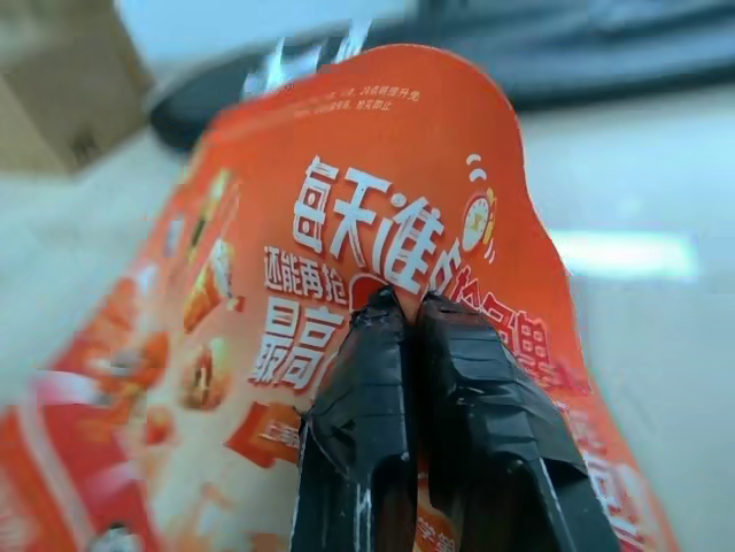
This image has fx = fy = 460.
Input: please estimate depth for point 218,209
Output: About 13.8 cm
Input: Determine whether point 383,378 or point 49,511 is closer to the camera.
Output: Point 383,378
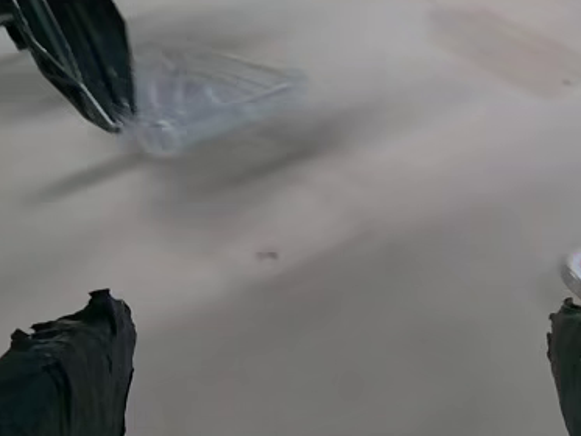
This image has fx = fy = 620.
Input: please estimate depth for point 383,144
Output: About 28.3 cm
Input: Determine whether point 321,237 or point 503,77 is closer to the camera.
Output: Point 321,237
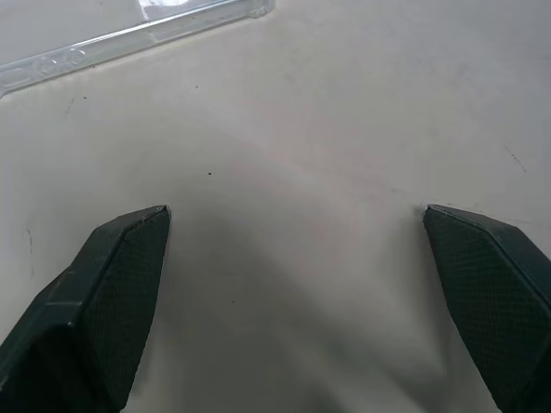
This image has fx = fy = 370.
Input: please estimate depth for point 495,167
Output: About 11.5 cm
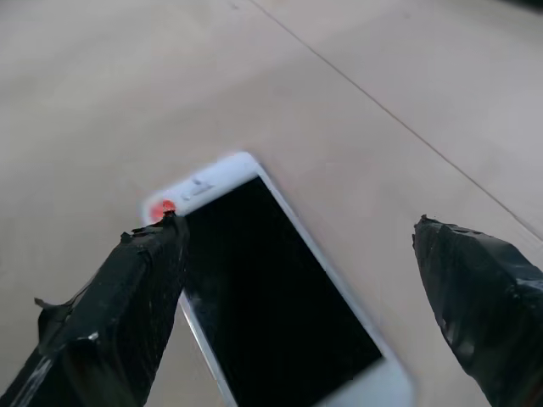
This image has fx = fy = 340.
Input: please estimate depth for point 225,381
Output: About 11.0 cm
